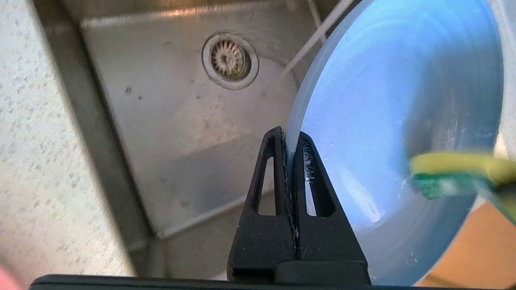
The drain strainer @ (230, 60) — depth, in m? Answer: 0.523 m
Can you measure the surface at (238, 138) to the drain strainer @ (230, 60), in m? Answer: 0.157 m
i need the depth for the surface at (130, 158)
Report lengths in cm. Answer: 43.2 cm
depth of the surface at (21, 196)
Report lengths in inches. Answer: 8.1 in
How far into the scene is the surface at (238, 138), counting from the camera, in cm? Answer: 51.2 cm
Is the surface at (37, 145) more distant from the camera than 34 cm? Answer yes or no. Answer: no
